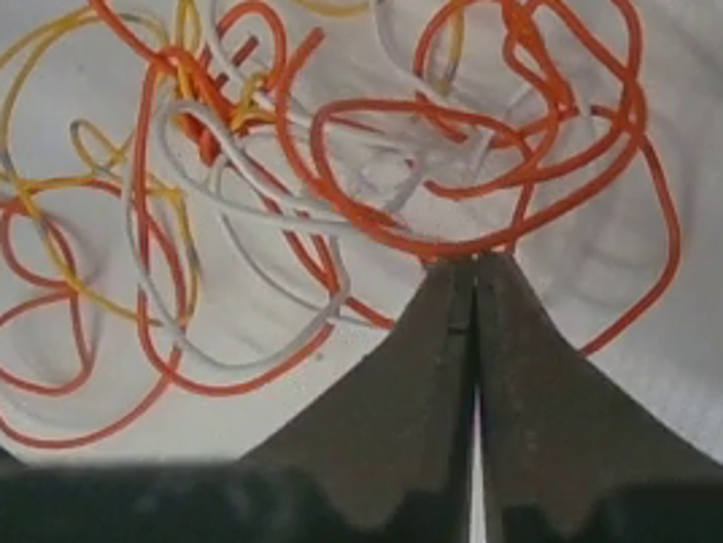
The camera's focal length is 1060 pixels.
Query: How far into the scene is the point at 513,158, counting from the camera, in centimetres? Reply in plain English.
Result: The point at 513,158 sits 18.9 centimetres from the camera.
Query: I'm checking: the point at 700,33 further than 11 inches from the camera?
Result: no
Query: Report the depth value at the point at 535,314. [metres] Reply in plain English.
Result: Relative to the camera, the point at 535,314 sits at a depth of 0.117 metres.
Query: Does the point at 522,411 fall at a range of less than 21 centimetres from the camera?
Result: yes
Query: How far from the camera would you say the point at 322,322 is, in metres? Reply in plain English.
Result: The distance between the lens and the point at 322,322 is 0.219 metres.
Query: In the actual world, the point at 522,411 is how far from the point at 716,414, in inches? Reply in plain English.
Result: The vector from the point at 522,411 to the point at 716,414 has a length of 4.1 inches.
